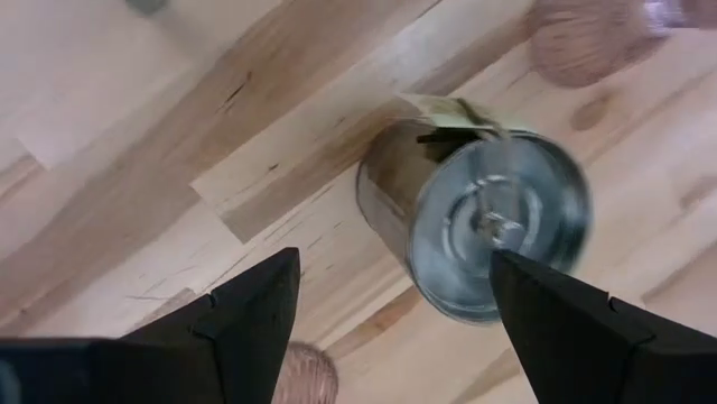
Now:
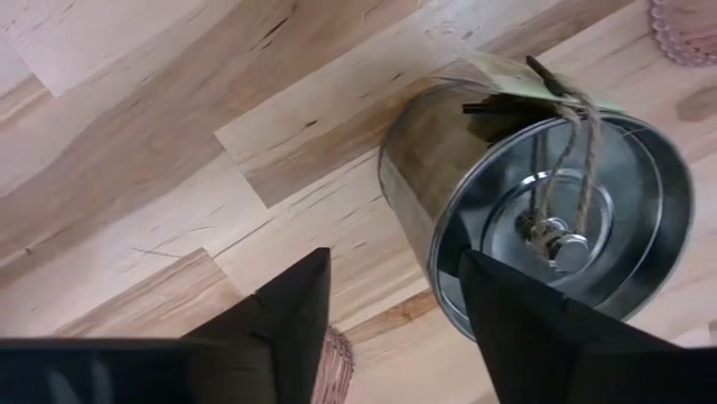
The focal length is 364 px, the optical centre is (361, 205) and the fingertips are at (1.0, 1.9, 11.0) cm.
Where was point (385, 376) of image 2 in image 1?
[369, 385]
